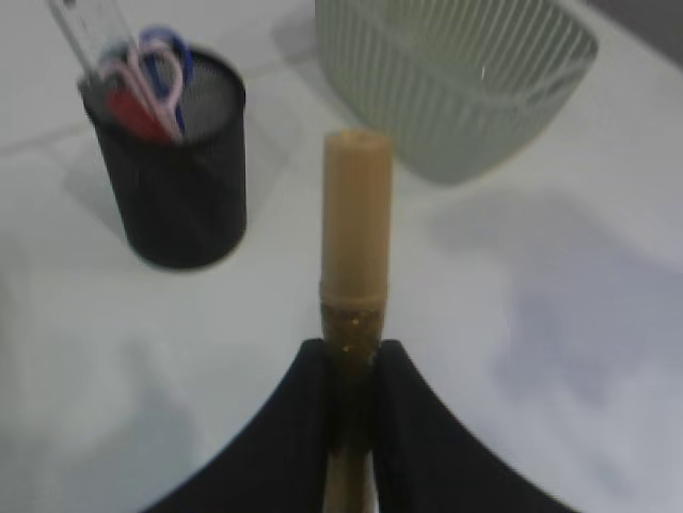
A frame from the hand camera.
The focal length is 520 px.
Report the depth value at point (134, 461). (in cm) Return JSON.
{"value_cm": 26.1}

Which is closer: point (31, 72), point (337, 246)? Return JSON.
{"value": "point (337, 246)"}

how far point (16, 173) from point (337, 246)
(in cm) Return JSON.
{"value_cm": 33.2}

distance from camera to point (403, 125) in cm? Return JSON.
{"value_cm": 39.8}

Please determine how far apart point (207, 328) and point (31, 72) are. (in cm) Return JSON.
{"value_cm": 25.9}

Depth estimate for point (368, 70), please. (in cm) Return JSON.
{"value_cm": 40.8}

